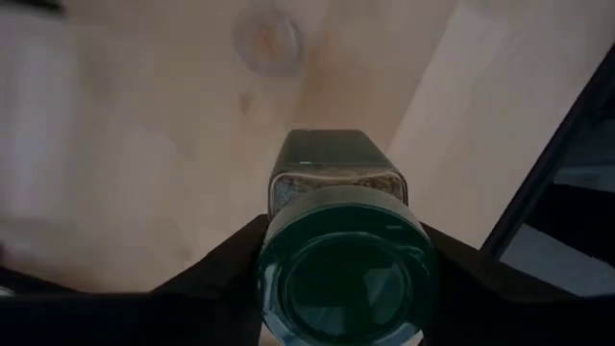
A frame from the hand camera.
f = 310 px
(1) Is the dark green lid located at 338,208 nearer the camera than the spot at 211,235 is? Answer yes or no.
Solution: yes
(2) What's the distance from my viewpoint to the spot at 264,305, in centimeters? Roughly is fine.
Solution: About 7 cm from the camera.
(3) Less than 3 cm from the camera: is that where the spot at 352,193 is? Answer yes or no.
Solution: no
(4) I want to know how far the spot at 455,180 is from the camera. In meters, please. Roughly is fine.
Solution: I'd estimate 0.26 m.
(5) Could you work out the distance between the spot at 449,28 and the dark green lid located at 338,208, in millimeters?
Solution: Just about 216 mm.
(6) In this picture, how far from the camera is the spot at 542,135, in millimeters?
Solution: Close to 250 mm.
